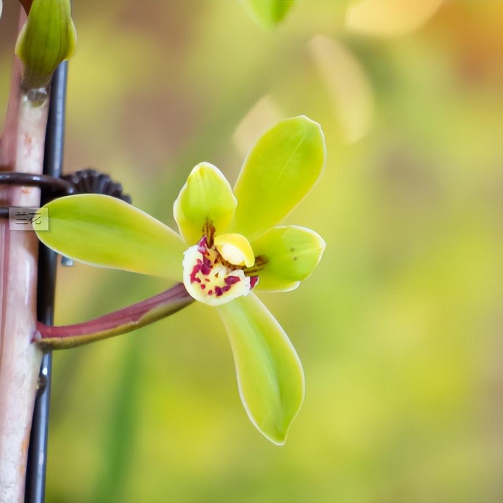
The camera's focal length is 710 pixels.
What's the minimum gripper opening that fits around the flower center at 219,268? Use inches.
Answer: 0.7
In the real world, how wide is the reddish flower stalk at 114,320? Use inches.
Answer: 0.2
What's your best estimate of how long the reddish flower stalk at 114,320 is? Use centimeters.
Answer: 3.7
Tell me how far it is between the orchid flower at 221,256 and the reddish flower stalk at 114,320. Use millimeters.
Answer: 28
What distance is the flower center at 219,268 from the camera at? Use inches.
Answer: 6.1
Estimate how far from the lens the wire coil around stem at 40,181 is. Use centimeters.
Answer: 16.2
